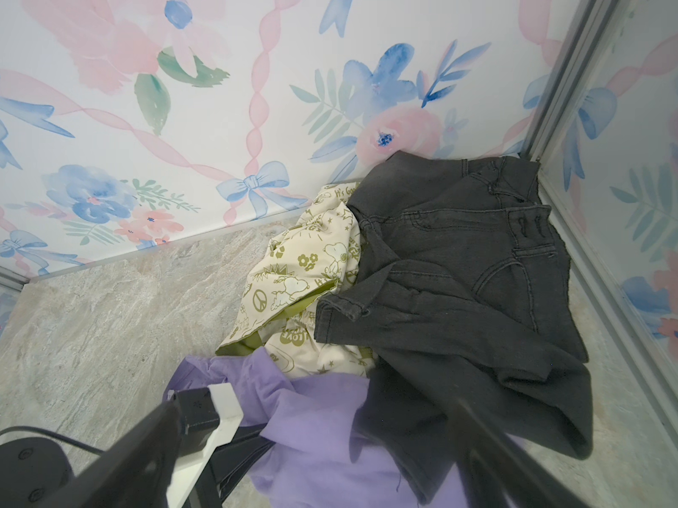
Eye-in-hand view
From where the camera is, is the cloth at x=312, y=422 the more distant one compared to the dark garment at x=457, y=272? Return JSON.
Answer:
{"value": false}
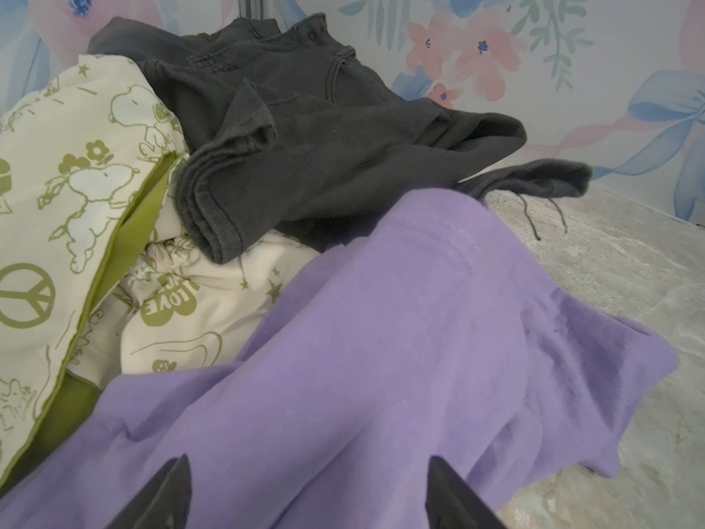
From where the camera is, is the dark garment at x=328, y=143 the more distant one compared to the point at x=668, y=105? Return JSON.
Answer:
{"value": false}
